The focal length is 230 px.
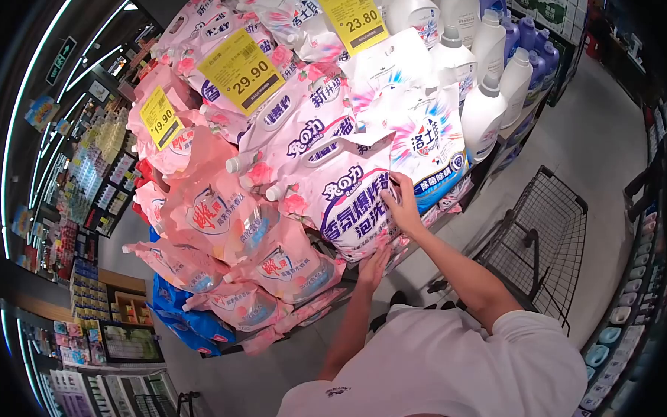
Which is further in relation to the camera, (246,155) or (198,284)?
(198,284)

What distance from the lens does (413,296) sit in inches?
55.19

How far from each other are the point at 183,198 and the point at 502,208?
1.89 metres

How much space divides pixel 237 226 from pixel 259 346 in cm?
90.5

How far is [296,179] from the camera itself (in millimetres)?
501

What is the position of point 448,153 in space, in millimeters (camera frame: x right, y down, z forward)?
(342, -163, 608)

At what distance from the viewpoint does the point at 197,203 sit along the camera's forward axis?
0.45 m

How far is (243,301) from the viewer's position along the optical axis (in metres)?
0.64

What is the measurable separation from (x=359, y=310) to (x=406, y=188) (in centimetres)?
32.4

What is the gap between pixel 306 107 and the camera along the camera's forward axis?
1.556ft

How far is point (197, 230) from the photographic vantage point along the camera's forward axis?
458 mm

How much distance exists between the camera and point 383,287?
1463 mm

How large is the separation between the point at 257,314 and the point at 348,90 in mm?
701

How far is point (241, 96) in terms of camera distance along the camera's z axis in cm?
48.3

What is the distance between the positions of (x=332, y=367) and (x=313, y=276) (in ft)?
0.89

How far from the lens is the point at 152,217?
584 millimetres

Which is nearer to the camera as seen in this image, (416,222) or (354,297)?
(416,222)

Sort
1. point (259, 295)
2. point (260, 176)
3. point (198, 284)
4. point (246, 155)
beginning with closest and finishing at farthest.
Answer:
point (246, 155), point (260, 176), point (198, 284), point (259, 295)

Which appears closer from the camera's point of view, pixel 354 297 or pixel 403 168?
pixel 354 297

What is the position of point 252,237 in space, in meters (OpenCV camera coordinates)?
(-0.198, 0.072, 0.535)

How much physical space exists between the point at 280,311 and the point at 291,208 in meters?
0.40

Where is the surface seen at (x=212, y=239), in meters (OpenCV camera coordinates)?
(-0.287, 0.074, 0.487)

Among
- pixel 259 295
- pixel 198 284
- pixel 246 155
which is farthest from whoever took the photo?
pixel 259 295
